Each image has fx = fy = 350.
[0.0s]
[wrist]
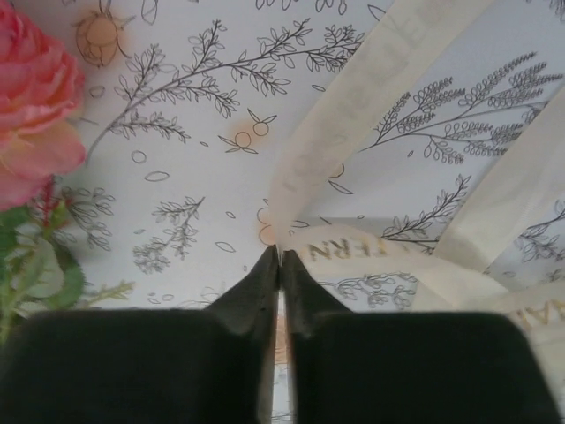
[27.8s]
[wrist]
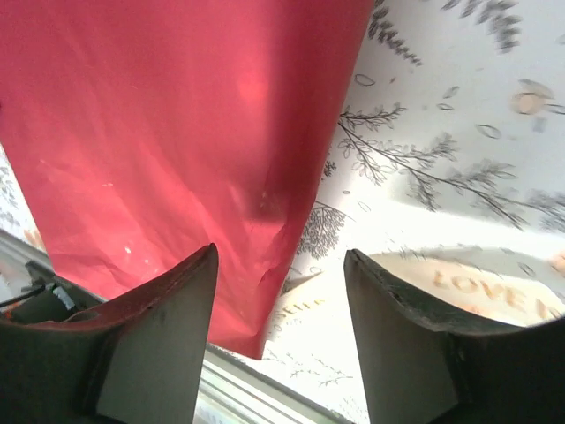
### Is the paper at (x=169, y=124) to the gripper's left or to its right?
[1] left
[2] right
[1]

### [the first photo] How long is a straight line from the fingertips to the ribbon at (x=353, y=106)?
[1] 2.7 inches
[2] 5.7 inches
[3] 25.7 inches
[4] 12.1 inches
[1]

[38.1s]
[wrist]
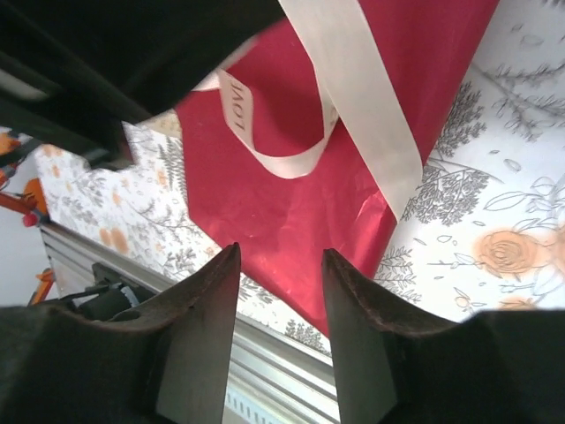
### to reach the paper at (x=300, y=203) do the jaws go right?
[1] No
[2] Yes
[2]

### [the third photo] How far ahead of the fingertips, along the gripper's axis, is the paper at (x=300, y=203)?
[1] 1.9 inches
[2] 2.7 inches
[2]

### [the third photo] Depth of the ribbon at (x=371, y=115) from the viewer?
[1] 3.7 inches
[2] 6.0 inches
[2]

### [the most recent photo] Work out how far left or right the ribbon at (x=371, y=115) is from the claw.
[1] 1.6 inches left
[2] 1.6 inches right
[2]

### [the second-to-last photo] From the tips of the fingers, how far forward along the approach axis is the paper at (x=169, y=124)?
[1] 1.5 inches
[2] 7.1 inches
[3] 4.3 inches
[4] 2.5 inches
[4]

